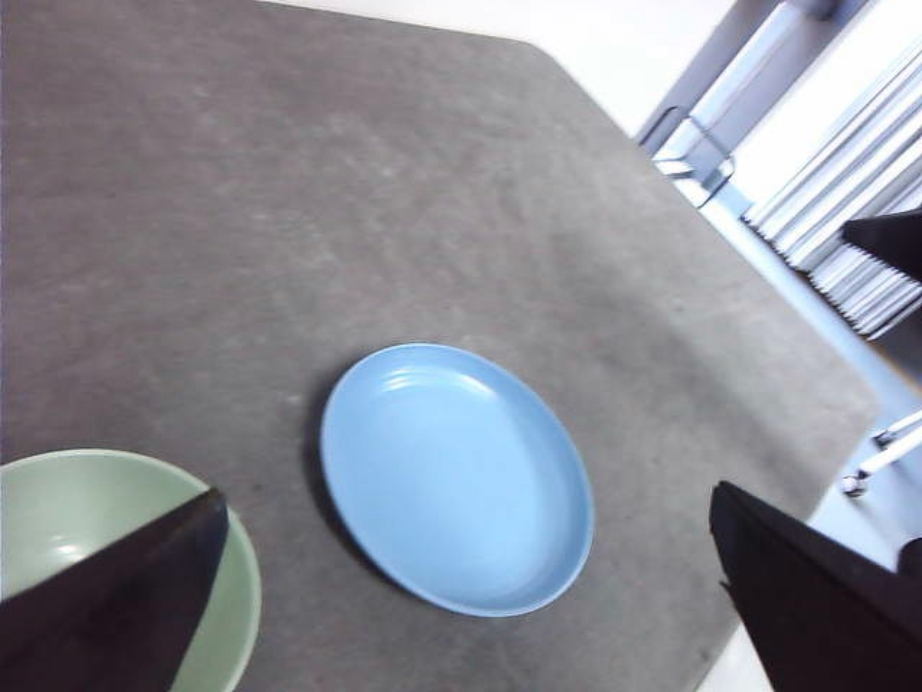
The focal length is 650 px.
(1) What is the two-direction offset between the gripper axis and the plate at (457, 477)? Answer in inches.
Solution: Left by 0.4 inches / down by 6.8 inches.
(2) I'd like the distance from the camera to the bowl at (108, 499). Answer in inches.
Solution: 12.2 inches.
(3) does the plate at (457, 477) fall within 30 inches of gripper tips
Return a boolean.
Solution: True
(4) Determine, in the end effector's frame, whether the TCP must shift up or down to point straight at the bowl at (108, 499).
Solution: Down.
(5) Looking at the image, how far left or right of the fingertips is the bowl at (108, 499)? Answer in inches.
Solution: Left by 6.8 inches.
